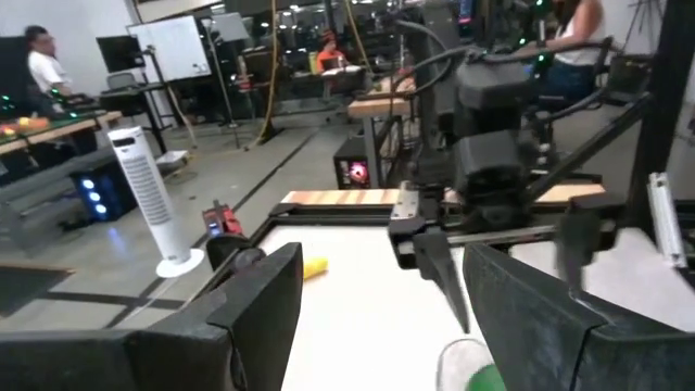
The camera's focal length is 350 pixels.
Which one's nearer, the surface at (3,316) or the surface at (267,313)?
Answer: surface at (267,313)
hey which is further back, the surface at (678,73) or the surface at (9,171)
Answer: surface at (9,171)
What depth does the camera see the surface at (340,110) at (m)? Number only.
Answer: 5.06
